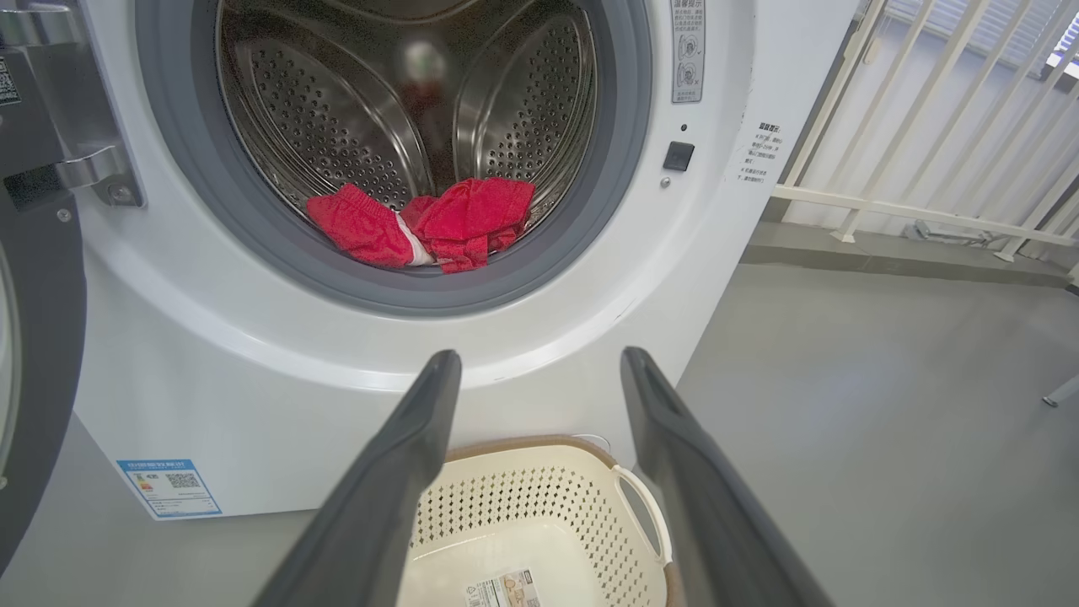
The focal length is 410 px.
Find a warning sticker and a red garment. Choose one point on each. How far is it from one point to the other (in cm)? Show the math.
Warning sticker: pixel (166, 481), depth ≈ 39.5 cm
Red garment: pixel (466, 224), depth ≈ 40.0 cm
Gap in the image plane ≈ 39.6 cm
Depth gap = 40.0 - 39.5 = 0.5 cm
Straight-line distance = sqrt(gap in the image plane^2 + depth gap^2) = sqrt(39.6^2 + 0.5^2) = 39.6 cm
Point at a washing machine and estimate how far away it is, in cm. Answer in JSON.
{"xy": [200, 110], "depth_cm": 25.4}
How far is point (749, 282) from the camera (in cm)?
119.2
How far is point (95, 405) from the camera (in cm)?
32.9
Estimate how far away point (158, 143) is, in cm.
25.6
